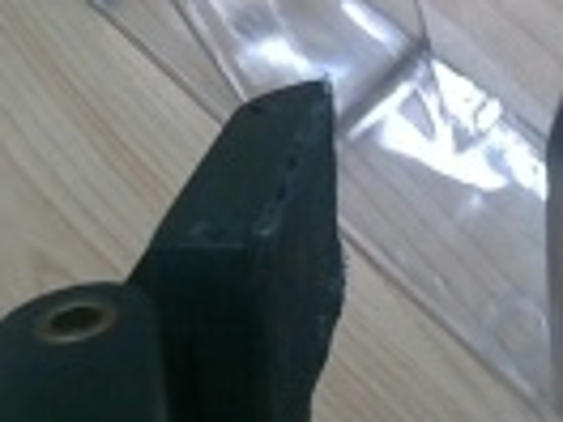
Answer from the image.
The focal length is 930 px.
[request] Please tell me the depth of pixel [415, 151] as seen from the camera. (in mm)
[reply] 214 millimeters or so.
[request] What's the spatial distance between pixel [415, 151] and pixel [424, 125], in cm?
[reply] Around 0.7 centimeters.
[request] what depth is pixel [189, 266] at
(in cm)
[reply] Roughly 7.4 centimeters from the viewpoint.
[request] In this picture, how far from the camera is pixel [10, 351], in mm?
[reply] It's 72 millimeters away.
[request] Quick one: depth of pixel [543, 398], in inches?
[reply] About 7.4 inches.
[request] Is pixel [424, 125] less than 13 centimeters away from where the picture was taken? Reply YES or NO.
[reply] NO
